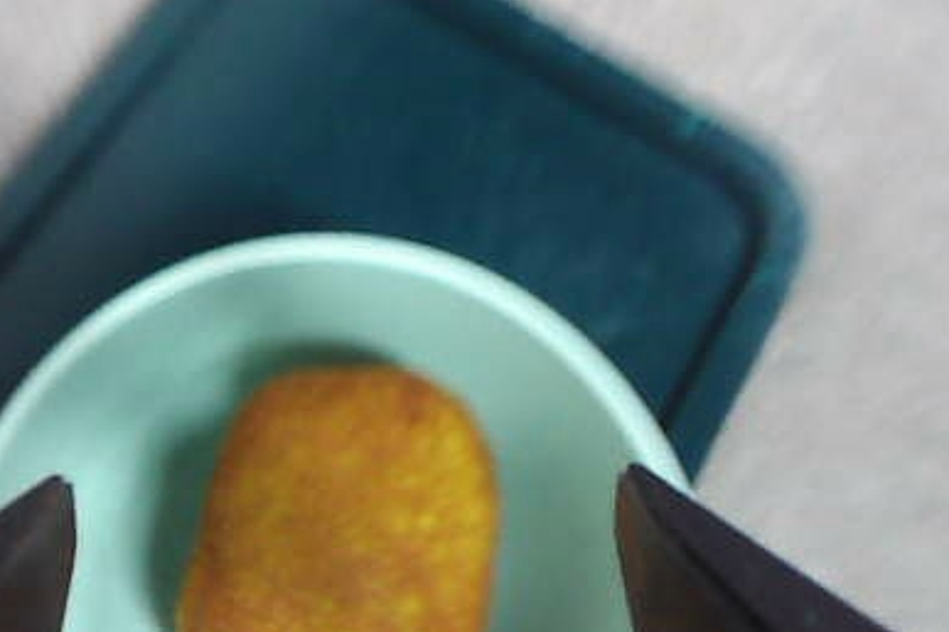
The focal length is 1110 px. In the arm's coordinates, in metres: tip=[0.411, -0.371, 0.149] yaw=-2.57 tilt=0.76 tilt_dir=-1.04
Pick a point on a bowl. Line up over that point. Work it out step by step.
Bowl: at (121, 411)
Where the gripper would land: (344, 574)
Error right in the image: about -0.042 m
Error up in the image: about 0.032 m
Image right, in the arm's axes = (cos(yaw), sin(yaw)) = (cos(-2.57), sin(-2.57)) = (-0.841, -0.541)
Image up, in the arm's axes = (-sin(yaw), cos(yaw)) = (0.541, -0.841)
Move = error right * image right + error up * image up = -0.042 * (-0.841, -0.541) + 0.032 * (0.541, -0.841) = (0.053, -0.004) m
Target = tip + move = (0.411, -0.371) + (0.053, -0.004) = (0.464, -0.375) m
Length of the move = sqrt(0.053^2 + (-0.004)^2) = 0.053 m
Lined up to begin with (within 0.02 m)? 0.053 >= 0.02, so no
